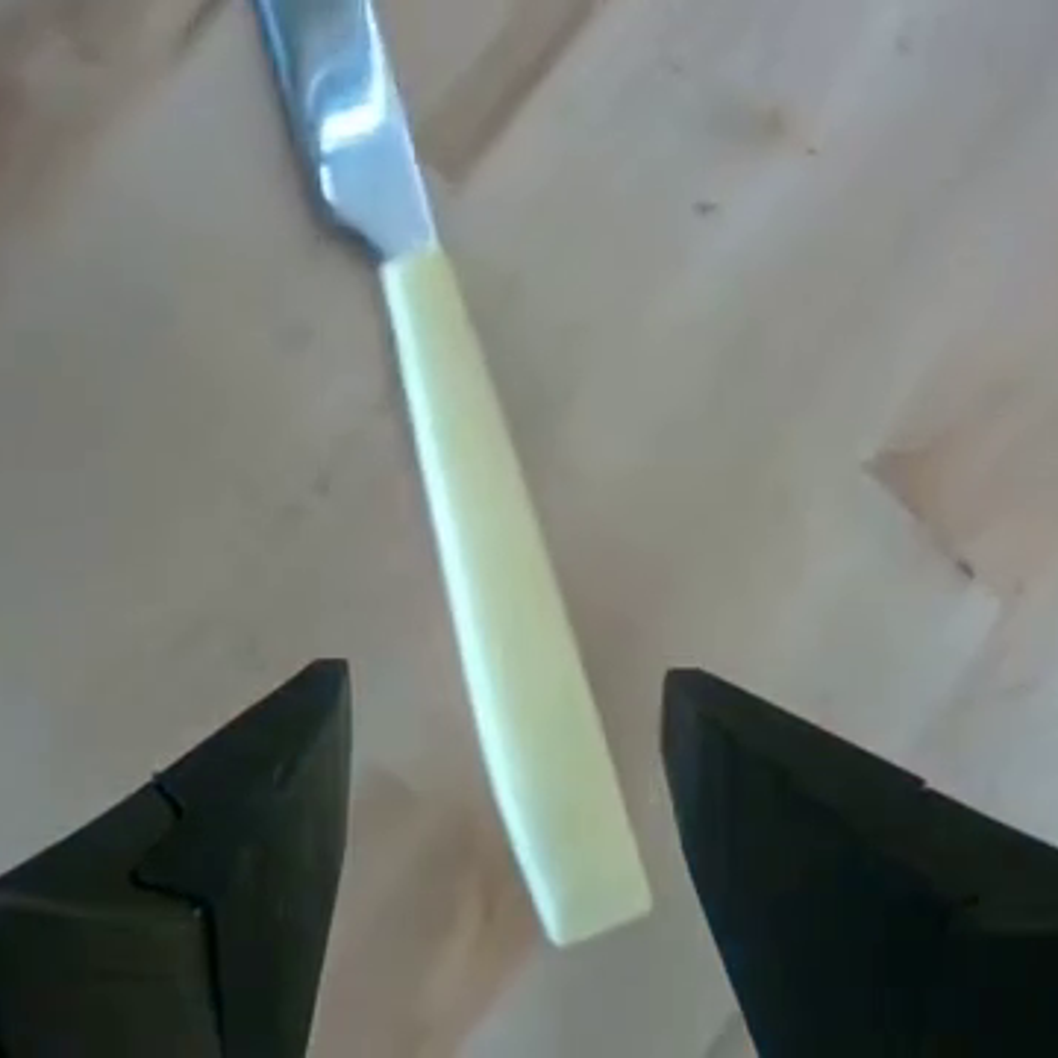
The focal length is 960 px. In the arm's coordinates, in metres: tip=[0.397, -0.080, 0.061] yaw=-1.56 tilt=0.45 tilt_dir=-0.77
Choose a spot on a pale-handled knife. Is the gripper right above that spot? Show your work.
Pale-handled knife: at (489, 633)
Spot straight below the gripper: (396, 648)
Gap right in the picture ≈ 0.012 m
Gap up in the picture ≈ 0.004 m
Picture right, in the arm's axes = (cos(yaw), sin(yaw)) = (cos(-1.56), sin(-1.56)) = (0.011, -1.000)
Picture up, in the arm's axes = (-sin(yaw), cos(yaw)) = (1.000, 0.011)
Move = gap right × picture right + gap up × picture up = 0.012 × (0.011, -1.000) + 0.004 × (1.000, 0.011) = (0.004, -0.012) m
Goal = tip + move = (0.397, -0.080) + (0.004, -0.012) = (0.401, -0.092) m
Length of the move = √(0.004² + (-0.012)²) = 0.013 m
Lined up (within 0.02 m)? 0.013 < 0.02, so yes
